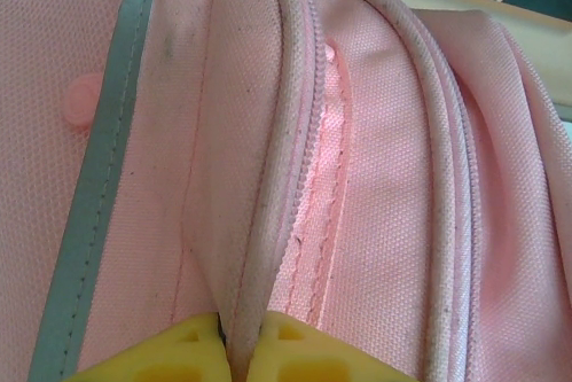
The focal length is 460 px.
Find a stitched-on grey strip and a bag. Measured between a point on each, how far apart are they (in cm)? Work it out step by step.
Stitched-on grey strip: pixel (65, 312), depth ≈ 11.0 cm
Bag: pixel (430, 209), depth ≈ 11.6 cm
Offset in the image plane ≈ 9.5 cm
Depth offset = 11.6 − 11.0 = 0.6 cm
Straight-line distance = √(offset in the image plane² + depth offset²) = √(9.5² + 0.6²) = 9.5 cm
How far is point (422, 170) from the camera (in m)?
0.118
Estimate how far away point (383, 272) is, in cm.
11.2
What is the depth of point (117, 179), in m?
0.116
